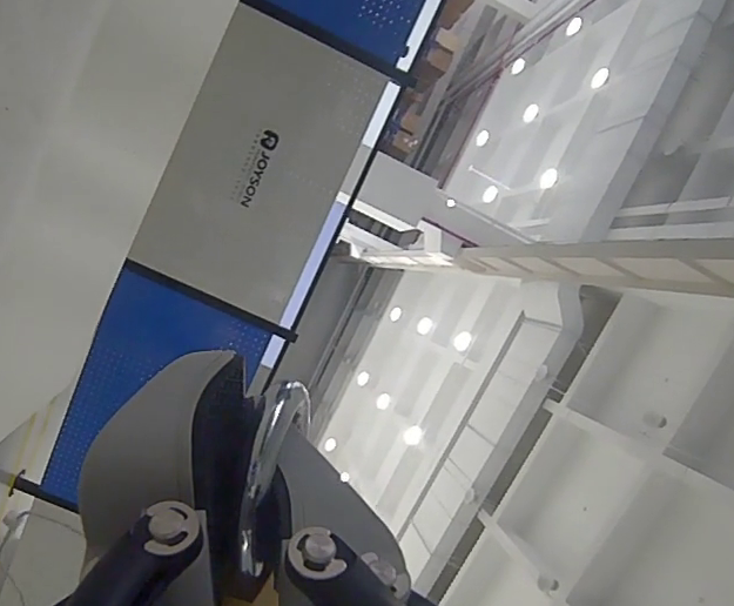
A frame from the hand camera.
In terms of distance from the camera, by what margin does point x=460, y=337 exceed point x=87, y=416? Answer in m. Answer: 4.74 meters
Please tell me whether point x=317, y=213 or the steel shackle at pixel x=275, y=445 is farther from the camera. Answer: point x=317, y=213
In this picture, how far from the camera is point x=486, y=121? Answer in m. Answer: 7.83 meters
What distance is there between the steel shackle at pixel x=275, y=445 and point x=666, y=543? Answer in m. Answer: 5.34 meters
